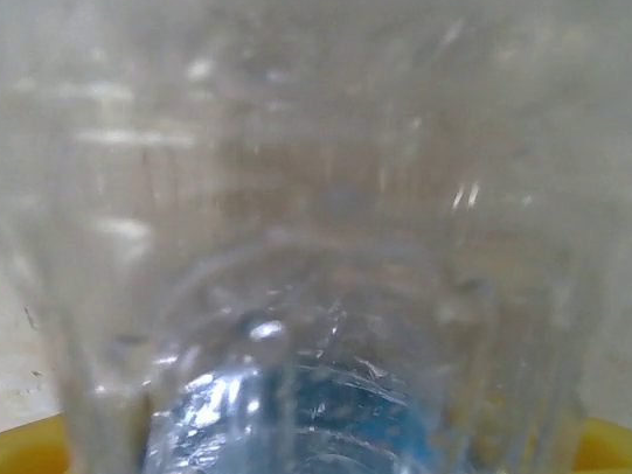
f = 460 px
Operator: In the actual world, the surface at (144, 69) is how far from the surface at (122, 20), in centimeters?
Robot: 0.9 centimeters
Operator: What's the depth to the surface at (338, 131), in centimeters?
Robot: 8.1 centimeters
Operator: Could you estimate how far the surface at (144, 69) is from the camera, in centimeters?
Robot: 8.2 centimeters
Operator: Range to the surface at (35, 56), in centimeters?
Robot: 8.4 centimeters
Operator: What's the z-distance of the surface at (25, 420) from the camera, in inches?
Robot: 4.8 inches
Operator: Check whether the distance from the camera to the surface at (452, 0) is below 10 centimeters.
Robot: yes
